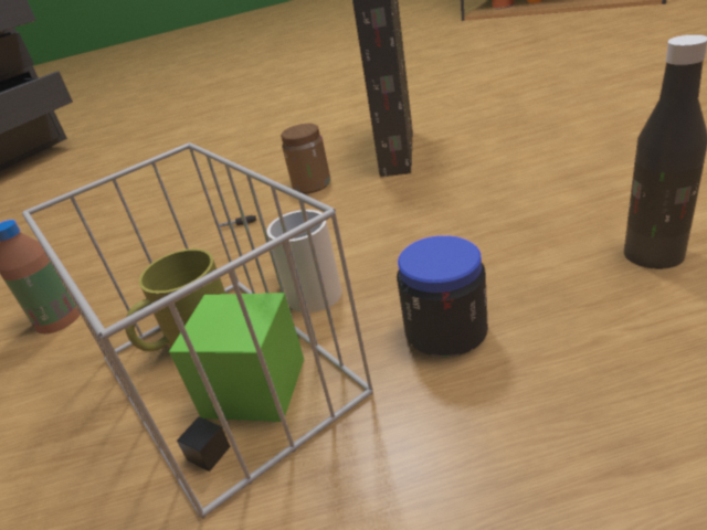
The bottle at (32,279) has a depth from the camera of 659 millimeters.
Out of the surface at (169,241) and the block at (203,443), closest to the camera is the block at (203,443).
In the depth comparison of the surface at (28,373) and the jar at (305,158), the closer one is the surface at (28,373).
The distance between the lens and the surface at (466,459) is 452 millimeters.
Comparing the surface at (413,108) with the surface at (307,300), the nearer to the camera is the surface at (307,300).
